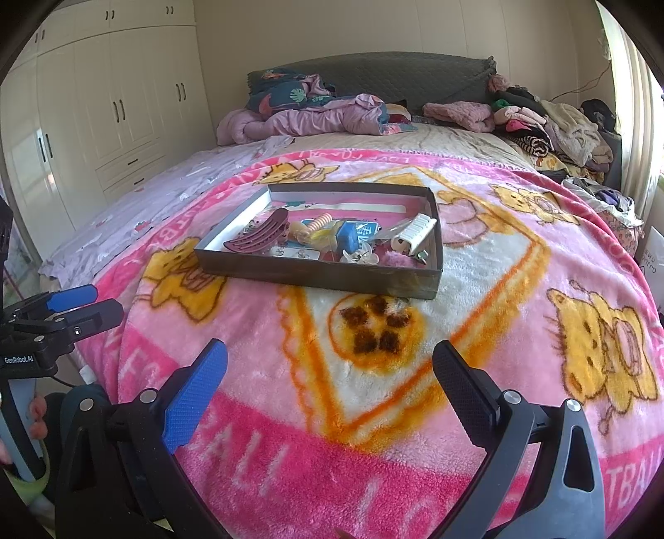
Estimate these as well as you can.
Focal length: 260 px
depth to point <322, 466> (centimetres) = 14.2
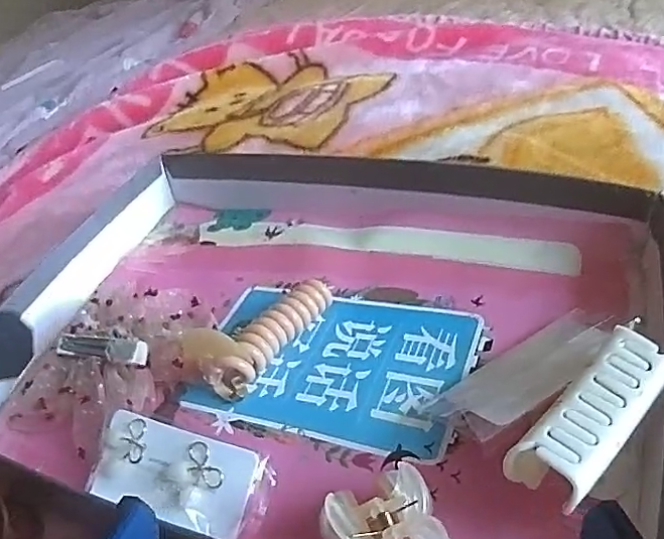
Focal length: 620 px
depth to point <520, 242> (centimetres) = 31.6
